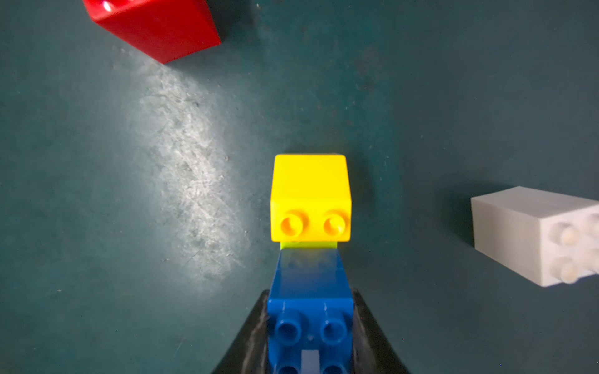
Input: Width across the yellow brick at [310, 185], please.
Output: 35mm
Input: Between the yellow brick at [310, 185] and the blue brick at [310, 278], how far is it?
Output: 37mm
